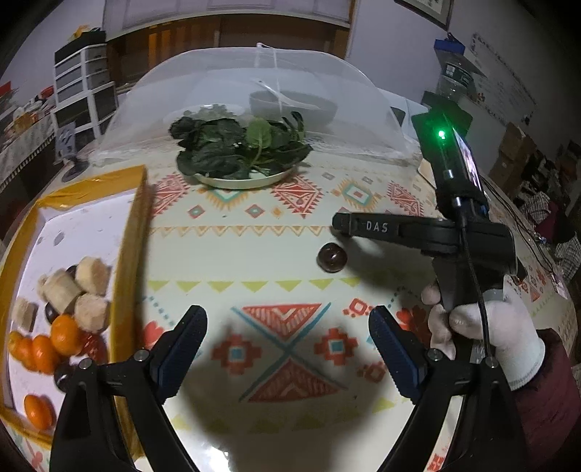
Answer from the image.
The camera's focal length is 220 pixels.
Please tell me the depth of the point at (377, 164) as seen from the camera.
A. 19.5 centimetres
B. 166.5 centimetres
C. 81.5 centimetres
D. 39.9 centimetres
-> D
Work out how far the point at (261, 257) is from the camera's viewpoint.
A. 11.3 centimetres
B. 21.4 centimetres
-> B
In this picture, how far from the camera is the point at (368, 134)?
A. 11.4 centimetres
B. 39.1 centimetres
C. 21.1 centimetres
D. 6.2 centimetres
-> B
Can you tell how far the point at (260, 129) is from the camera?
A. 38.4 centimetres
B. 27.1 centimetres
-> B
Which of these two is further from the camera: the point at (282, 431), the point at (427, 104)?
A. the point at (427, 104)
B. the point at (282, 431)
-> A
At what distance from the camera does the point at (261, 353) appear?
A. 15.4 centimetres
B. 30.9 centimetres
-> A
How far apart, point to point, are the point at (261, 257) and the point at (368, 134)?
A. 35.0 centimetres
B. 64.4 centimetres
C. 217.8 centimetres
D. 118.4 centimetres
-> A
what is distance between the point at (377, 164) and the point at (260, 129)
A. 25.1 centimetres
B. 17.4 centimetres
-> A
